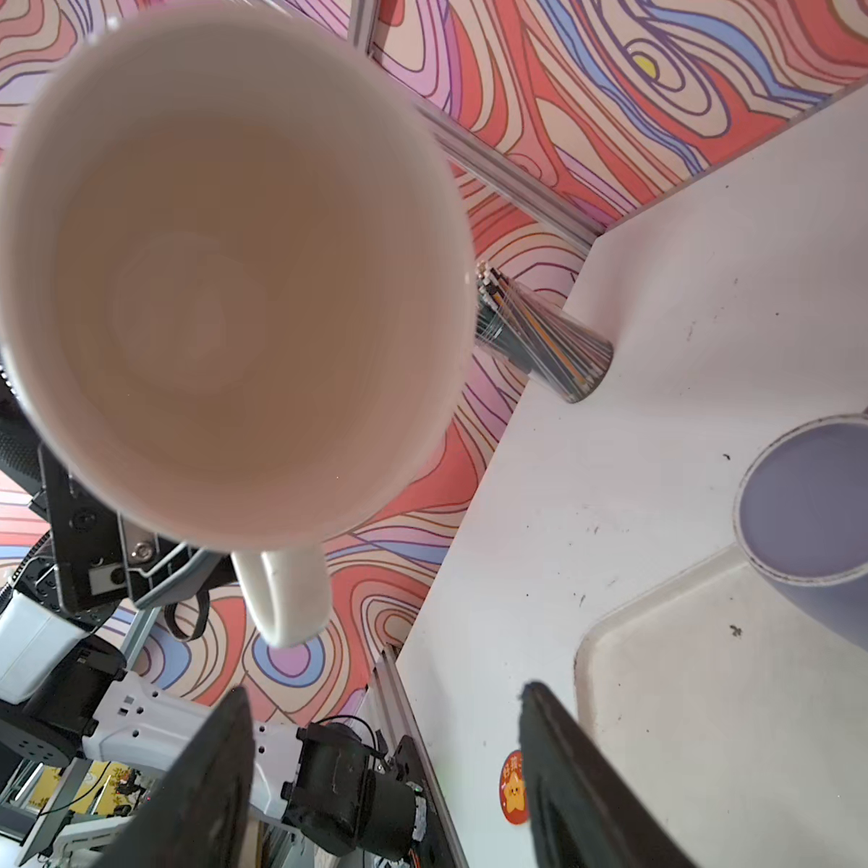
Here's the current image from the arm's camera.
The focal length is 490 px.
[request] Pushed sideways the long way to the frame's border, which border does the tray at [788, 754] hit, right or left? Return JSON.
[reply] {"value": "left"}
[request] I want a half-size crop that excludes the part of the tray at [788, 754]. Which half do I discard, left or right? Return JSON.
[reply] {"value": "right"}
